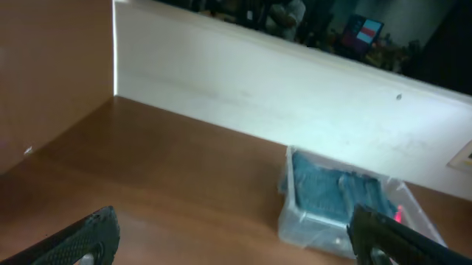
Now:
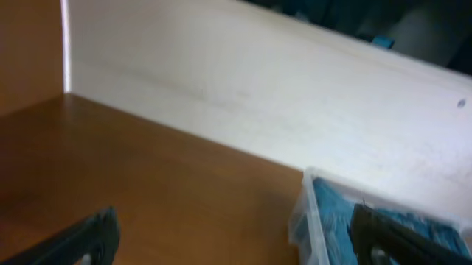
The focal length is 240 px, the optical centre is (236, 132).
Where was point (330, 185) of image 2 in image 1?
[305, 156]
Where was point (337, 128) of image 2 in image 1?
[314, 116]
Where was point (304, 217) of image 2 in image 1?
[286, 176]
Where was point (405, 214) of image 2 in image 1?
[350, 172]
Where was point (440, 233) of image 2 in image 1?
[369, 183]
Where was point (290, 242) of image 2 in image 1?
[279, 192]
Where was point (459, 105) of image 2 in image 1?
[398, 98]
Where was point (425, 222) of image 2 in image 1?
[362, 177]
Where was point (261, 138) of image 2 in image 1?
[260, 124]
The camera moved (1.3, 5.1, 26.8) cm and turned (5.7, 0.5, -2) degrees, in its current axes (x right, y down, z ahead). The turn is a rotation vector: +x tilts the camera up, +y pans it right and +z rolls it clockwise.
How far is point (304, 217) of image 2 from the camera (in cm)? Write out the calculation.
In image 1: (286, 176)
Lens distortion: small
With the camera's turn undone = (286, 176) rotated by (-5.7, -0.5, 2) degrees = (283, 203)
Parallax in x = 283 - 304 = -21 px
Pixels from centre = 283 - 236 = 47 px
Depth = (focal length * move right - pixels from centre * move ahead) / parallax = (240 * 1.3 - 47 * 26.8) / (-21) = (312 - 1259.6) / (-21) = -947.6 / (-21) = 45.1 cm
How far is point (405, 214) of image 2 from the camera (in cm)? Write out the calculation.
In image 1: (350, 172)
Lens distortion: small
With the camera's turn undone = (350, 172) rotated by (-5.7, -0.5, 2) degrees = (348, 201)
Parallax in x = 348 - 405 = -57 px
Pixels from centre = 348 - 236 = 112 px
Depth = (focal length * move right - pixels from centre * move ahead) / parallax = (240 * 1.3 - 112 * 26.8) / (-57) = (312 - 3001.6) / (-57) = -2689.6 / (-57) = 47.2 cm
